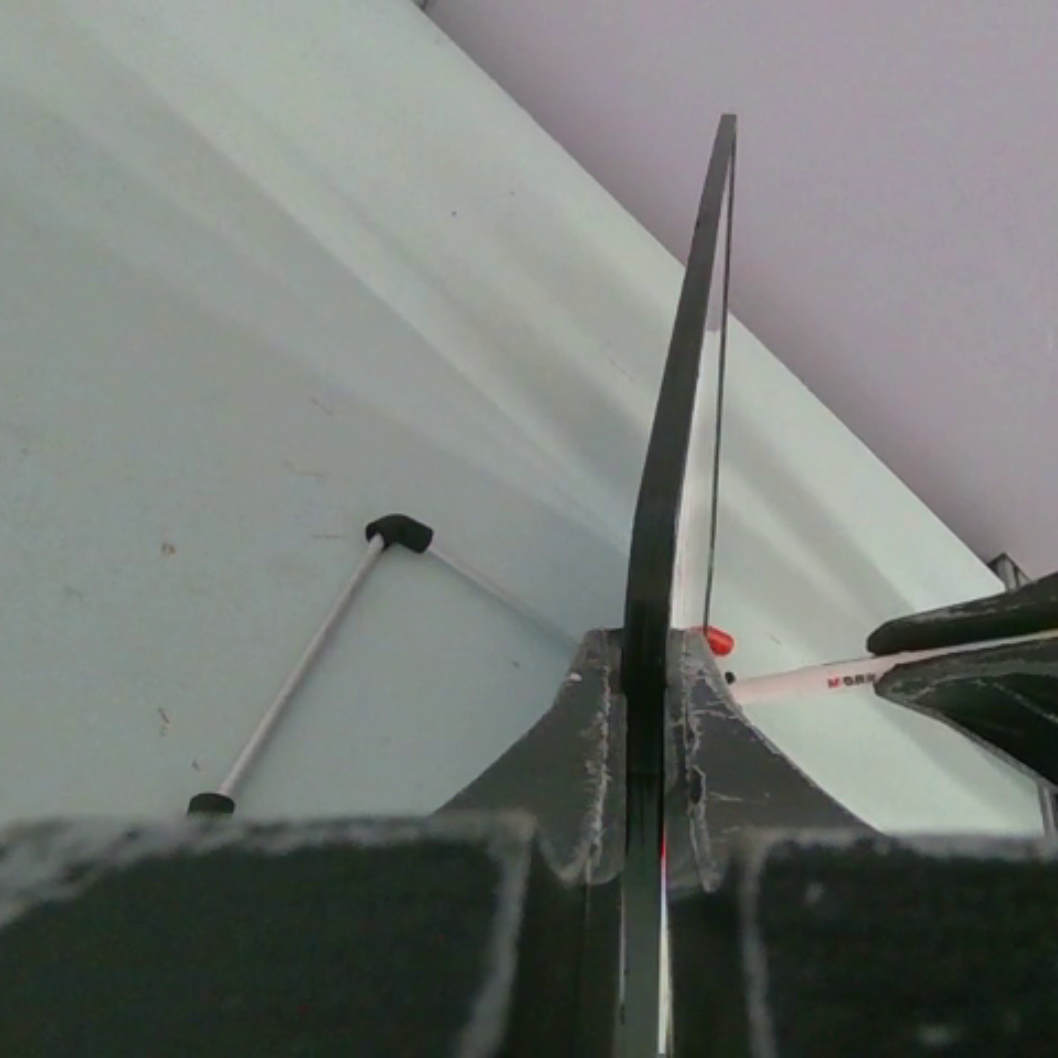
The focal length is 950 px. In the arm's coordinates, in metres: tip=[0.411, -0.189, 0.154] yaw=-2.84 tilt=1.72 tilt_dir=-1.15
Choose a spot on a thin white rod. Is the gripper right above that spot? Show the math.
Thin white rod: at (373, 549)
Going straight down, the gripper lands at: (251, 1003)
Error right in the image ~ -0.009 m, ignoring height (the point only appears right of the landing spot because of the viewpoint)
Error up in the image ~ 0.160 m
Image right, in the arm's axes = (cos(yaw), sin(yaw)) = (cos(-2.84), sin(-2.84)) = (-0.955, -0.297)
Image up, in the arm's axes = (-sin(yaw), cos(yaw)) = (0.297, -0.955)
Move = error right * image right + error up * image up = -0.009 * (-0.955, -0.297) + 0.160 * (0.297, -0.955) = (0.056, -0.150) m
Goal = tip + move = (0.411, -0.189) + (0.056, -0.150) = (0.467, -0.339) m
Length of the move = sqrt(0.056**2 + (-0.150)**2) = 0.160 m
Lined up (within 0.02 m)? 0.160 >= 0.02, so no
